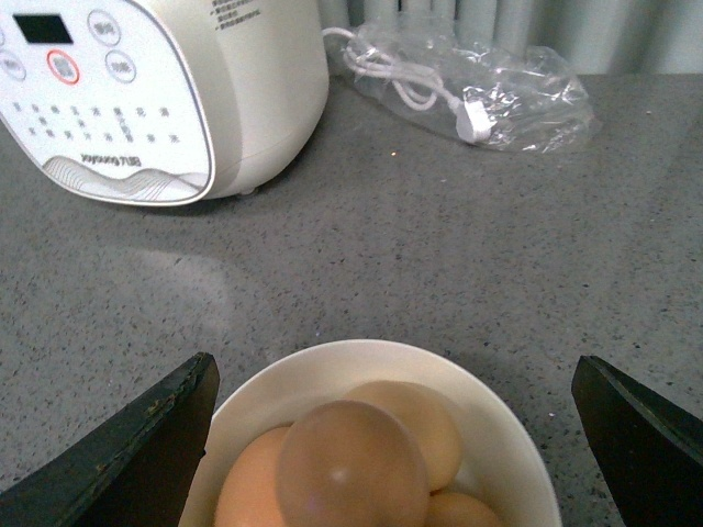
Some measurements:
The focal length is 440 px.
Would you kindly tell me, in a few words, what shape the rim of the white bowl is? Round
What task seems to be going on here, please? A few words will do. Picking up an egg
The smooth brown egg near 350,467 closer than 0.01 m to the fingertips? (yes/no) no
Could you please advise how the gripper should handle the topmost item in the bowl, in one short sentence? Grip it gently around its sides, as its shell could crack.
